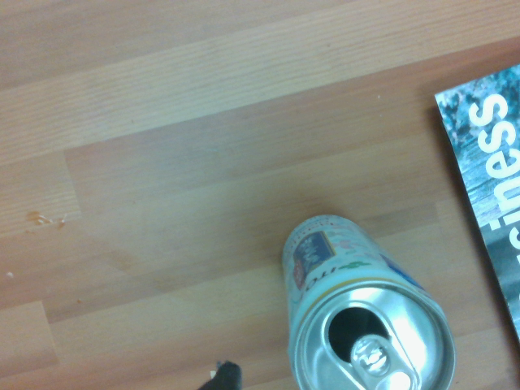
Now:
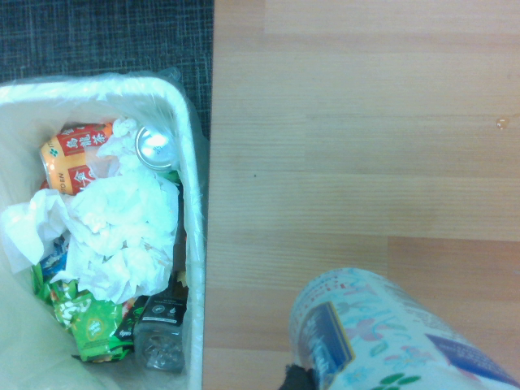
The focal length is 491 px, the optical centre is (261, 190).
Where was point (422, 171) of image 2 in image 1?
[81, 64]
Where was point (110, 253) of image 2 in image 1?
out of view
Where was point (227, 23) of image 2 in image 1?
out of view
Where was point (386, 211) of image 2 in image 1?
[56, 121]
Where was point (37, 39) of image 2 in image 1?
out of view
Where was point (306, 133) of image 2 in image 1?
out of view
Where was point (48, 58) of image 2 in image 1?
out of view
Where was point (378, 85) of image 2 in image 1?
out of view
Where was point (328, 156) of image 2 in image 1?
out of view
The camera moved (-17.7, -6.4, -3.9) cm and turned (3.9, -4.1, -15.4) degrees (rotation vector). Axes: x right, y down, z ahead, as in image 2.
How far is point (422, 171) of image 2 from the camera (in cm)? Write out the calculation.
Same point in image 1: (81, 64)
Lens distortion: small
With the camera's turn undone = (81, 64) rotated by (-3.9, 4.1, 15.4) degrees = (156, 64)
Shift in x = 156 - 422 = -266 px
Pixels from centre = 156 - 261 = -105 px
Depth = (focal length * move right - pixels from centre * move ahead) / shift = (491 * (-17.7) - (-105) * (-3.9)) / (-266) = (-8690.7 - 409.5) / (-266) = -9100.2 / (-266) = 34.2 cm
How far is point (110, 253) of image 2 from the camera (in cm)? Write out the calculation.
Same point in image 1: out of view, so can't triangulate
Depth ≈ 54.7 cm
